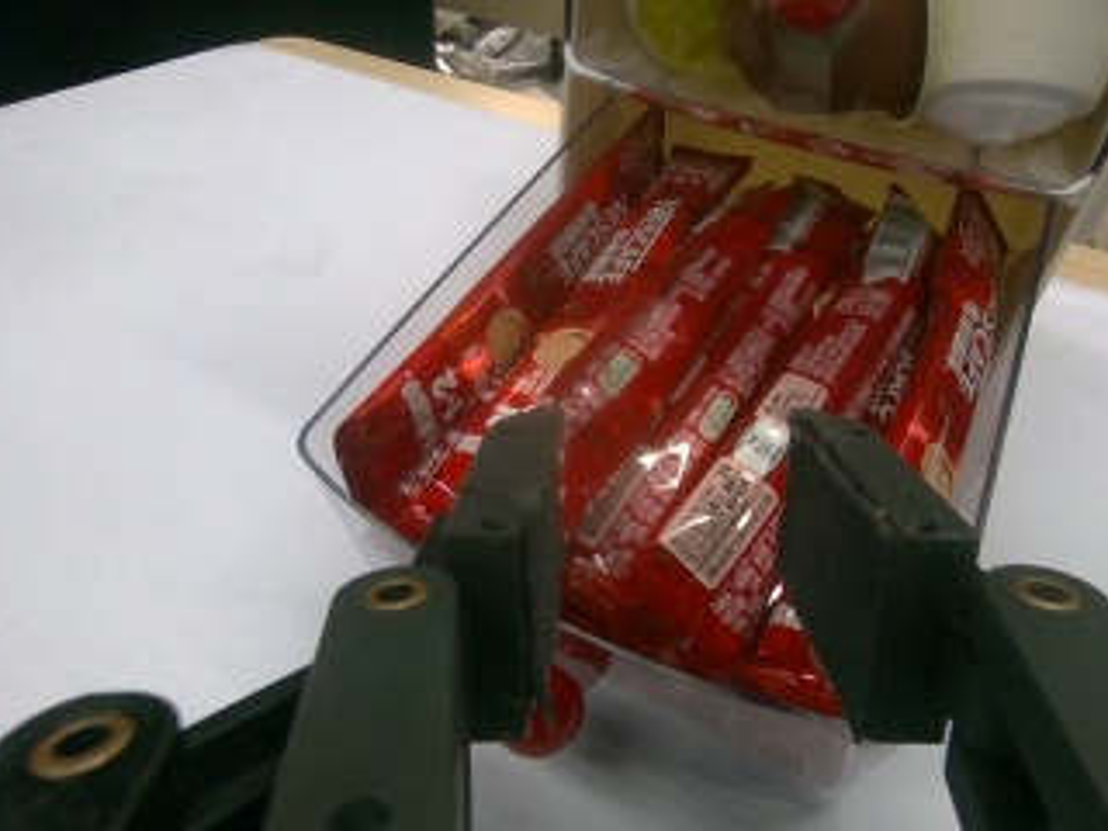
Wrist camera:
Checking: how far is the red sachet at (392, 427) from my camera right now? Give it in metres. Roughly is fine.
Along the camera's viewing axis, the red sachet at (392, 427) is 0.15 m out.
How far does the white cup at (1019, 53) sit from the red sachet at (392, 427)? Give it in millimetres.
Straight-line distance, the red sachet at (392, 427) to the white cup at (1019, 53): 142 mm.
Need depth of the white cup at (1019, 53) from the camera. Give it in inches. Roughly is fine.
Looking through the camera, the white cup at (1019, 53) is about 6 in away.
